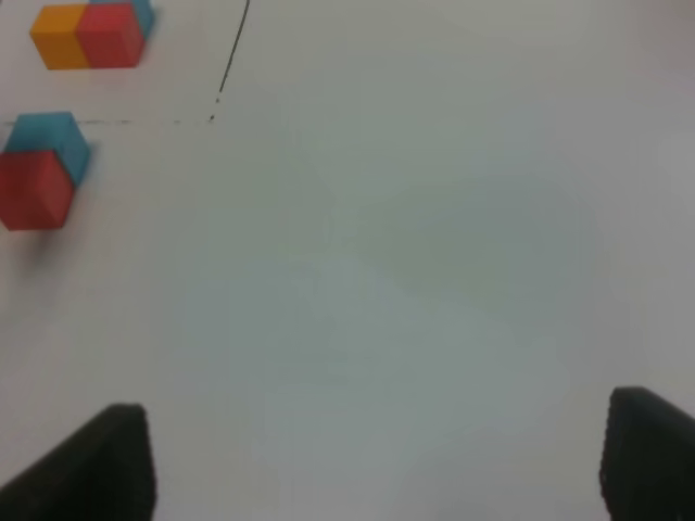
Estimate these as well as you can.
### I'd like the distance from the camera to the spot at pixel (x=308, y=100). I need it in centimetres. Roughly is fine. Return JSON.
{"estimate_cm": 53}

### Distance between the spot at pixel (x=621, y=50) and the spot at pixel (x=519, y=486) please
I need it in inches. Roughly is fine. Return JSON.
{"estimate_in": 15}

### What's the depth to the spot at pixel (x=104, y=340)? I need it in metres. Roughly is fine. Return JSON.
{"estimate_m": 0.40}

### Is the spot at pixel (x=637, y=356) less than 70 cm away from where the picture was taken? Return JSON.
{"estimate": true}

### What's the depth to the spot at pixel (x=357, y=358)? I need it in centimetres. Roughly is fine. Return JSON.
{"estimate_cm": 38}

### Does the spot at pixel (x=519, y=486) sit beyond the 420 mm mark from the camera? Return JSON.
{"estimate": false}

